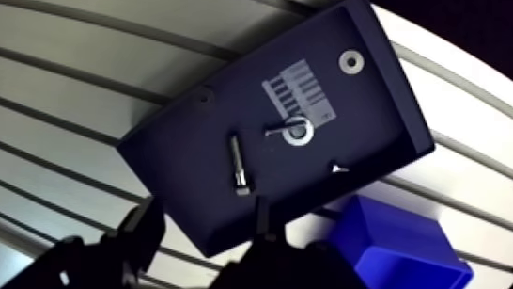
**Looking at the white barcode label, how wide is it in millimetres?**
~36 millimetres.

